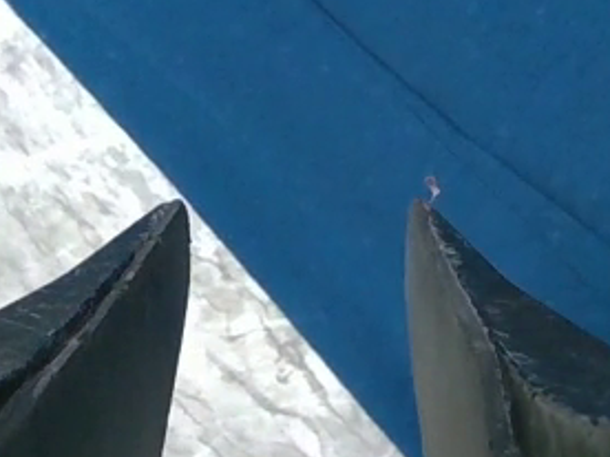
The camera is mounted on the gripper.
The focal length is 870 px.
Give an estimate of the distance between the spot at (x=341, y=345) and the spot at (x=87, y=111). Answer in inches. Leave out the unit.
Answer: 4.7
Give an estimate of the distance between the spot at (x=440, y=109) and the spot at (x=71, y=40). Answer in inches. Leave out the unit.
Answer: 5.1
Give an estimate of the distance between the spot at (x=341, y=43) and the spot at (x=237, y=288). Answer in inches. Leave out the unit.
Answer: 3.5
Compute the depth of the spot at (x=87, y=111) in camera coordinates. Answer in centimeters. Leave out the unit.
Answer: 30.2
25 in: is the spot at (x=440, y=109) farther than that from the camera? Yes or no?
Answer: No.
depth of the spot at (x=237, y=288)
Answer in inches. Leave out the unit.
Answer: 11.7
